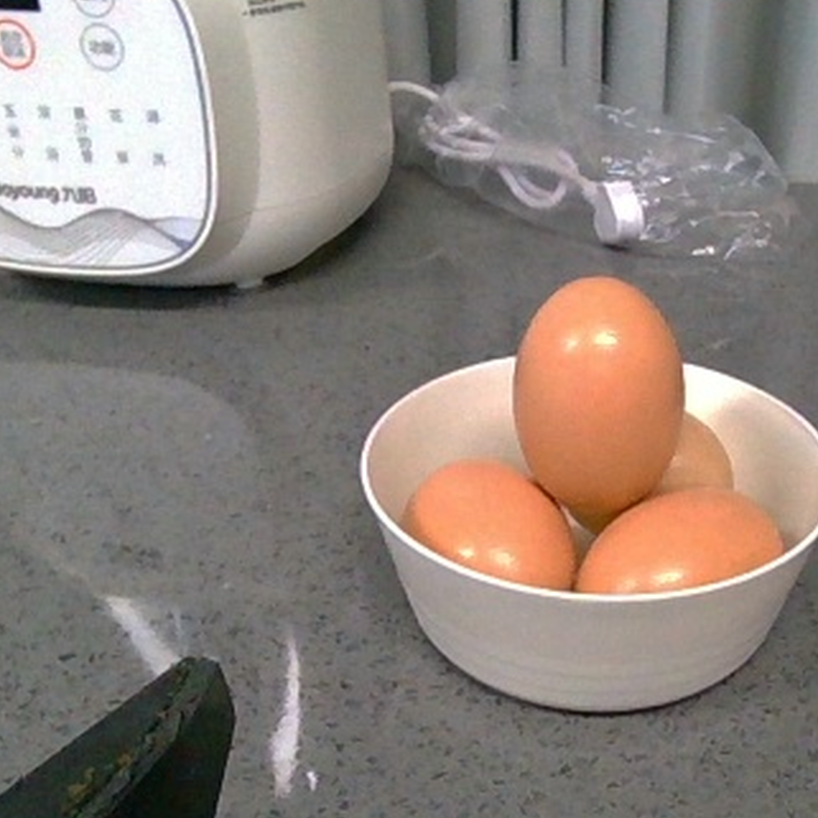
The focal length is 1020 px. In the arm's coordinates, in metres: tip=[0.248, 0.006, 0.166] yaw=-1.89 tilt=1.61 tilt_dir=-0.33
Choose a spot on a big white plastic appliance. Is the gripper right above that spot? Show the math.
Big white plastic appliance: at (118, 36)
Going straight down, the gripper lands: below the image
Gap right in the image ≈ -0.163 m
Gap up in the image ≈ 0.325 m
Image right, in the arm's axes = (cos(yaw), sin(yaw)) = (cos(-1.89), sin(-1.89)) = (-0.314, -0.949)
Image up, in the arm's axes = (-sin(yaw), cos(yaw)) = (0.949, -0.314)
Move = gap right × image right + gap up × image up = -0.163 × (-0.314, -0.949) + 0.325 × (0.949, -0.314) = (0.360, 0.053) m
New position = tip + move = (0.248, 0.006) + (0.360, 0.053) = (0.608, 0.059) m
Length of the move = √(0.360² + 0.053²) = 0.364 m
Lined up (within 0.02 m)? 0.364 ≥ 0.02, so no
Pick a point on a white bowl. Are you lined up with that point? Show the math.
White bowl: at (554, 648)
Going straight down, the gripper lands: below the image
Gap right in the image ≈ -0.006 m
Gap up in the image ≈ 0.098 m
Image right, in the arm's axes = (cos(yaw), sin(yaw)) = (cos(-1.89), sin(-1.89)) = (-0.314, -0.949)
Image up, in the arm's axes = (-sin(yaw), cos(yaw)) = (0.949, -0.314)
Move = gap right × image right + gap up × image up = -0.006 × (-0.314, -0.949) + 0.098 × (0.949, -0.314) = (0.095, -0.025) m
New position = tip + move = (0.248, 0.006) + (0.095, -0.025) = (0.343, -0.019) m
Length of the move = √(0.095² + (-0.025)²) = 0.098 m
Lined up (within 0.02 m)? 0.098 ≥ 0.02, so no
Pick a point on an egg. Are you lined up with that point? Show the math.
Egg: at (475, 513)
Going straight down, the gripper lands: below the image
Gap right in the image ≈ -0.025 m
Gap up in the image ≈ 0.132 m
Image right, in the arm's axes = (cos(yaw), sin(yaw)) = (cos(-1.89), sin(-1.89)) = (-0.314, -0.949)
Image up, in the arm's axes = (-sin(yaw), cos(yaw)) = (0.949, -0.314)
Move = gap right × image right + gap up × image up = -0.025 × (-0.314, -0.949) + 0.132 × (0.949, -0.314) = (0.133, -0.018) m
New position = tip + move = (0.248, 0.006) + (0.133, -0.018) = (0.381, -0.012) m
Length of the move = √(0.133² + (-0.018)²) = 0.134 m
Lined up (within 0.02 m)? 0.134 ≥ 0.02, so no
